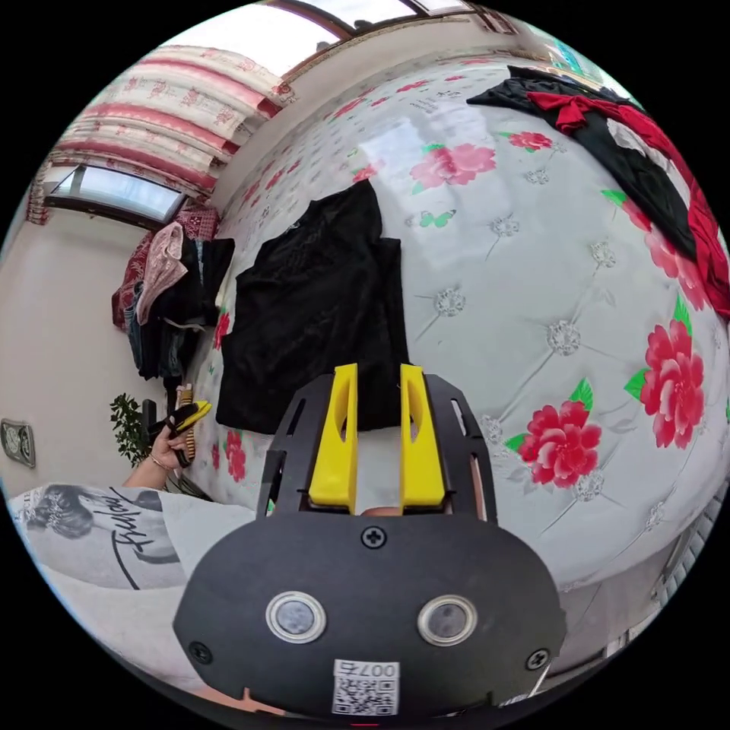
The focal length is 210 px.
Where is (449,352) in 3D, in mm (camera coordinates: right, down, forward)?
(122, -26, 284)

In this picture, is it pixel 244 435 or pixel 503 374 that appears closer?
pixel 503 374

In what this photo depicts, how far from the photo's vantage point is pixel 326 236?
1.607ft

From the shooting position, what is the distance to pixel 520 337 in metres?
0.23

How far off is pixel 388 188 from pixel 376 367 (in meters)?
0.44

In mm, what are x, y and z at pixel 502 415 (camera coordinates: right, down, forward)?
(178, 56, 232)

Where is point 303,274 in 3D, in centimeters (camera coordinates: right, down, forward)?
(-15.4, -25.1, 51.4)

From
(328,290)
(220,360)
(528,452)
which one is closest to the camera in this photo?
(528,452)

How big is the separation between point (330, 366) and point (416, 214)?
344 mm

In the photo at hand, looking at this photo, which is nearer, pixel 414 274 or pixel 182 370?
pixel 414 274

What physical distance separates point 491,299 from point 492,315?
0.02m

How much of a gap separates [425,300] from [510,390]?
0.594 feet

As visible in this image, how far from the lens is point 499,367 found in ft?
0.80

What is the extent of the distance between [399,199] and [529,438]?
50.5 centimetres

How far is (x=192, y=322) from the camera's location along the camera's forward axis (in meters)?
0.90

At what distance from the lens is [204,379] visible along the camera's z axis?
0.93 meters

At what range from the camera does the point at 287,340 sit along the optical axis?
487mm

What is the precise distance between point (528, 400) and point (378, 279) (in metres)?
0.30

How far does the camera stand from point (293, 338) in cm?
47.4

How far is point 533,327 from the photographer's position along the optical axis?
0.727 feet

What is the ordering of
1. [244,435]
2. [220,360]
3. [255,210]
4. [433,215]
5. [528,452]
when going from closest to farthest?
[528,452] → [433,215] → [244,435] → [220,360] → [255,210]

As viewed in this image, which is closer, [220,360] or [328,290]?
[328,290]

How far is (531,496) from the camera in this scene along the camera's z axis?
18.8cm
